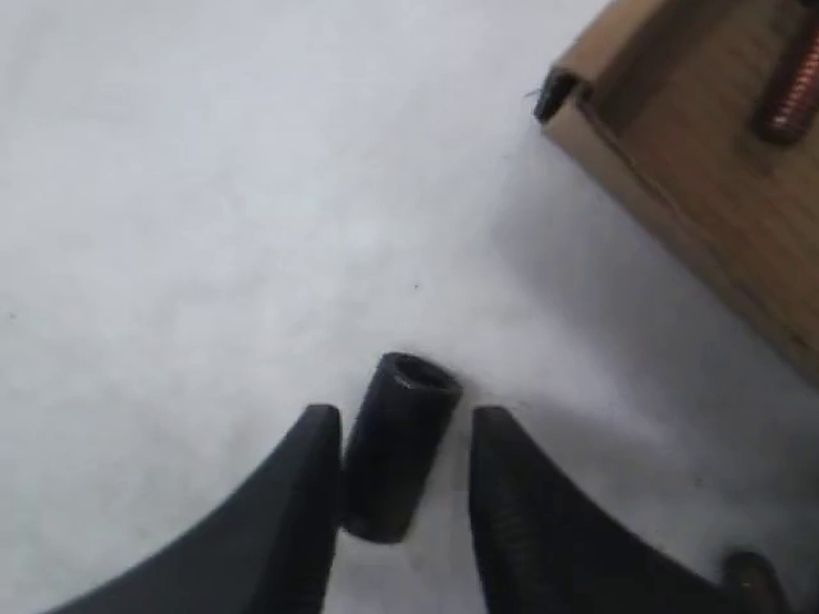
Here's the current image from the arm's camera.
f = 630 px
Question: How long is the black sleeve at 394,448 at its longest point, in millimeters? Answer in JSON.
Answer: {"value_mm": 36}

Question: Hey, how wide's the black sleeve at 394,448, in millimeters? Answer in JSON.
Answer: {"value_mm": 17}

